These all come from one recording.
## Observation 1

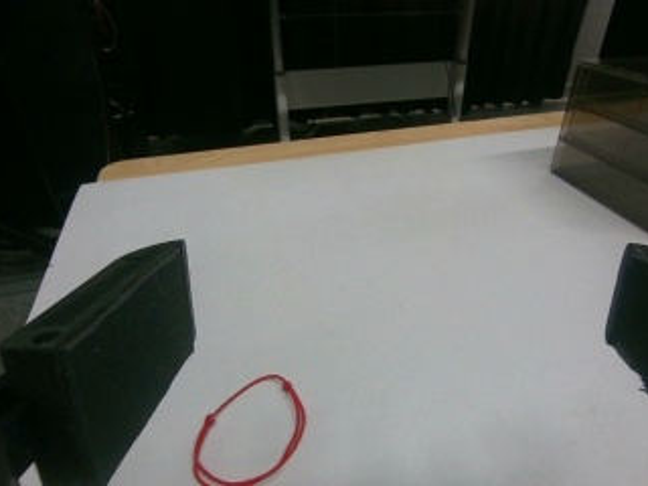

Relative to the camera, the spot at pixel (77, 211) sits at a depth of 37.8 cm.
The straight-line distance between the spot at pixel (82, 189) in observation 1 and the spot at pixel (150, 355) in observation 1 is 38.7 cm.
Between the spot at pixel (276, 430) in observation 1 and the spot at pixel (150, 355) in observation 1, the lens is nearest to the spot at pixel (150, 355) in observation 1.
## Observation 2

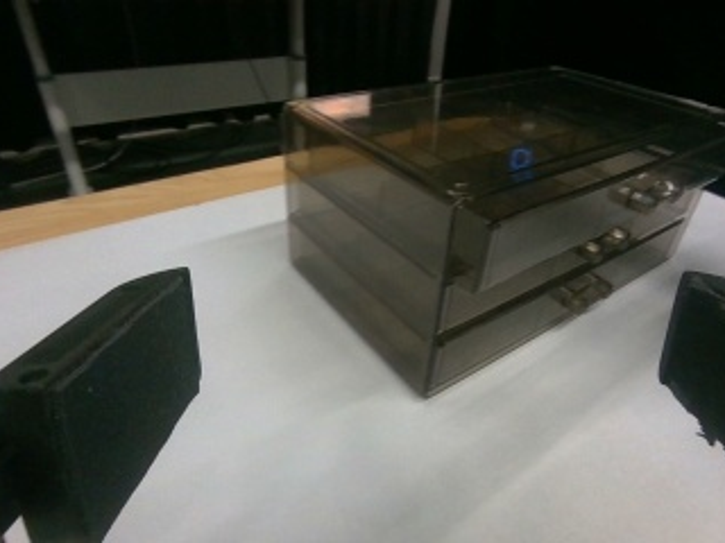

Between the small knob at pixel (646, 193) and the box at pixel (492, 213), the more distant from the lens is the small knob.
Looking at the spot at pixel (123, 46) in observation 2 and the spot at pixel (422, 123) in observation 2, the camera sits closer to the spot at pixel (422, 123) in observation 2.
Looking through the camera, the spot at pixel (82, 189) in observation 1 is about 41.1 cm away.
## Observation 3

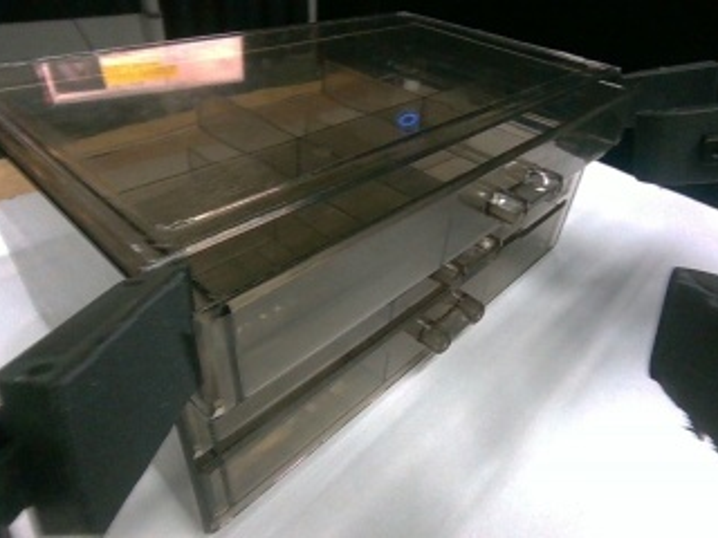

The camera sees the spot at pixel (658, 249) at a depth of 29.4 cm.
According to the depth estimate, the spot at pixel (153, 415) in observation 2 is 7.8 cm from the camera.
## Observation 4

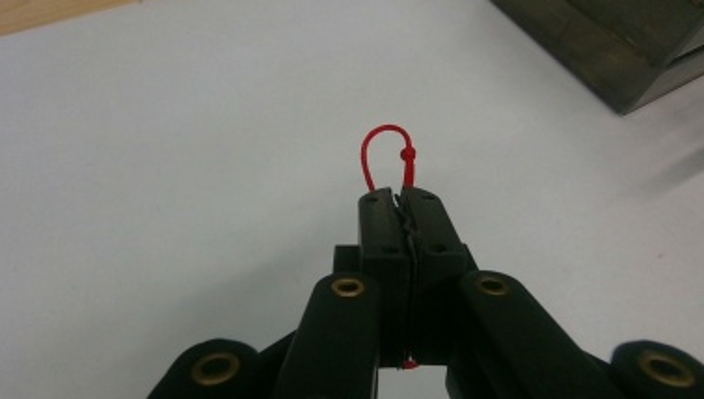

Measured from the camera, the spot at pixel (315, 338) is 6.0 cm away.
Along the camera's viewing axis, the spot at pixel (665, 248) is 20.0 cm out.
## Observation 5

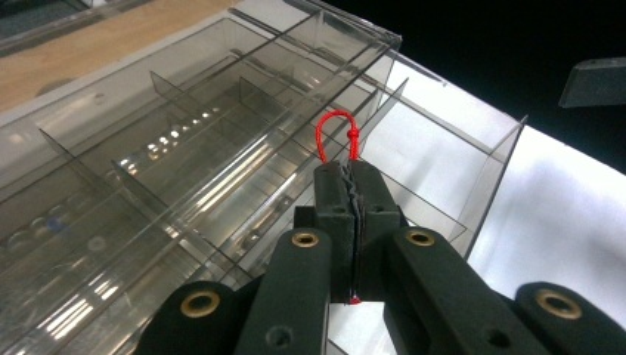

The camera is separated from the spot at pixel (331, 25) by 19.2 cm.
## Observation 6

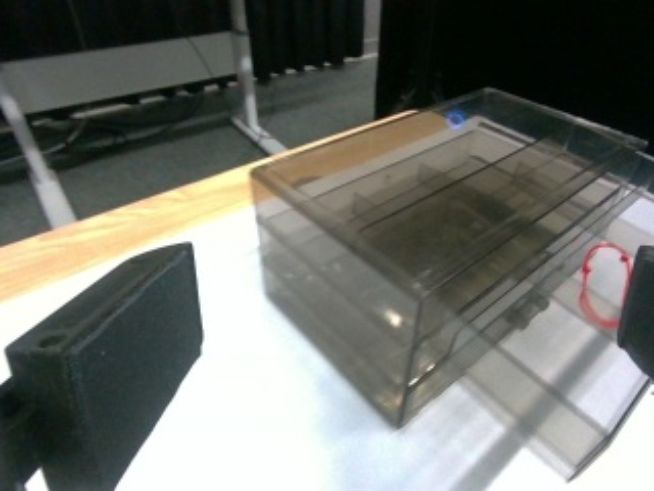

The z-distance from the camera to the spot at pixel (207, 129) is 190.3 cm.
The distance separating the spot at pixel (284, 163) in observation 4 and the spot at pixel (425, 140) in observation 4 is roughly 8.0 cm.
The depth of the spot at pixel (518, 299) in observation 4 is 7.0 cm.
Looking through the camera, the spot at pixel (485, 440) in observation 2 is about 21.5 cm away.
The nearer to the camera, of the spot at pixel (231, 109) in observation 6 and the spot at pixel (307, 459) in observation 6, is the spot at pixel (307, 459) in observation 6.
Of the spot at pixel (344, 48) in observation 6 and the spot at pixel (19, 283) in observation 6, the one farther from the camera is the spot at pixel (344, 48) in observation 6.
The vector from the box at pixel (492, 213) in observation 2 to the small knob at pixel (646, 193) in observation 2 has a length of 10.4 cm.
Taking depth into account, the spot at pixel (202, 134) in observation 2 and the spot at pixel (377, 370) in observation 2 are 206.7 cm apart.
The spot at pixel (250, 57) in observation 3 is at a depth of 22.0 cm.
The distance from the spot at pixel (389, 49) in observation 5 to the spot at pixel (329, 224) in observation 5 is 13.2 cm.
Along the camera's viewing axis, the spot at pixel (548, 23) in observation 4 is 26.1 cm out.
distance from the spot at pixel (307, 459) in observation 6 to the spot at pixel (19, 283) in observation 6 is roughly 26.9 cm
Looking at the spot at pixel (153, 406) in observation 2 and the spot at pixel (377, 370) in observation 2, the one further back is the spot at pixel (377, 370) in observation 2.
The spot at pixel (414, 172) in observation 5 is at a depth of 26.0 cm.
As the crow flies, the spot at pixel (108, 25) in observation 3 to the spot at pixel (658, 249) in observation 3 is 165.4 cm.
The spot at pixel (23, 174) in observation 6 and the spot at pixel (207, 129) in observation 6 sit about 66.3 cm from each other.
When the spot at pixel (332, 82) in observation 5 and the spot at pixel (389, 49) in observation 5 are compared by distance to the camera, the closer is the spot at pixel (332, 82) in observation 5.
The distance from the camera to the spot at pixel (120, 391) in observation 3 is 6.9 cm.
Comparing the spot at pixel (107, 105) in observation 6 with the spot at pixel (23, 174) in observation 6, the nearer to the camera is the spot at pixel (23, 174) in observation 6.
